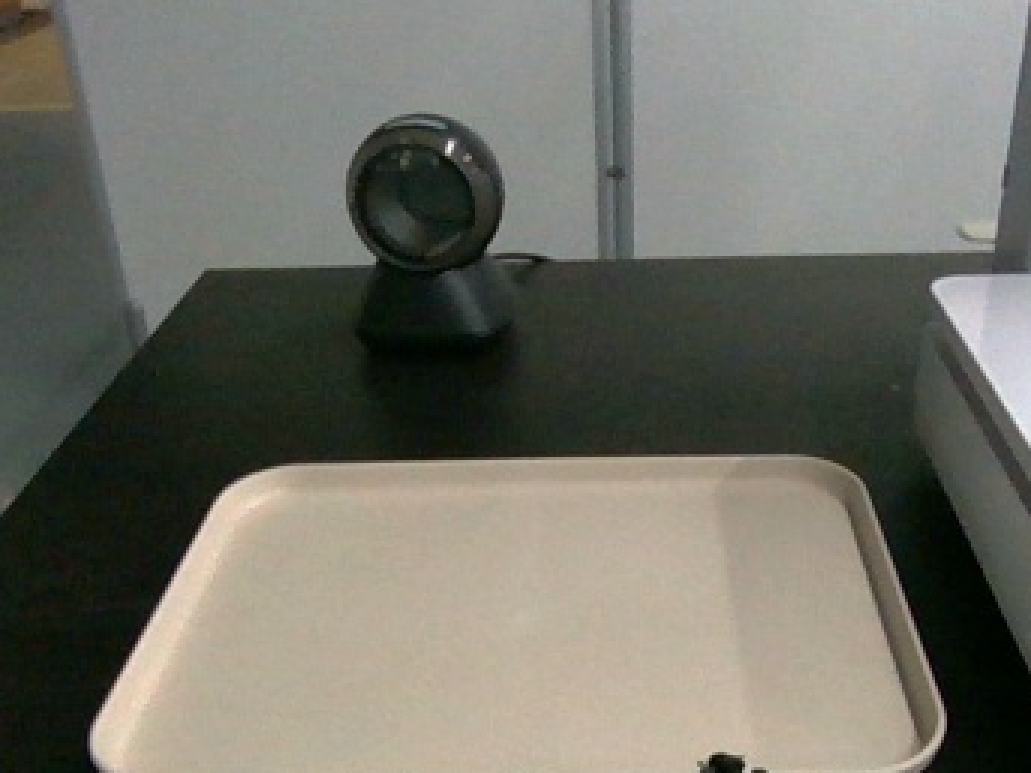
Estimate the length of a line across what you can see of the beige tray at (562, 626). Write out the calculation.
Real size ≈ 30.2 cm
Opposite edges: (146, 632), (910, 621)
Size in pixels = sqrt((910 - 146)^2 + (632 - 621)^2) = 764 px
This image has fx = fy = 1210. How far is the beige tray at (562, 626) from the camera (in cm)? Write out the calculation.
Distance = focal length * real size / size in pixels = 1210 * 30.2 / 764 = 47.8 cm
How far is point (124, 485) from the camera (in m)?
0.607
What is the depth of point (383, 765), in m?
0.428
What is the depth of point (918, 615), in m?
0.491
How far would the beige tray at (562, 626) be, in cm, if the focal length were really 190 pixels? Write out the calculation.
Distance = focal length * real size / size in pixels = 190 * 30.2 / 764 = 7.5 cm
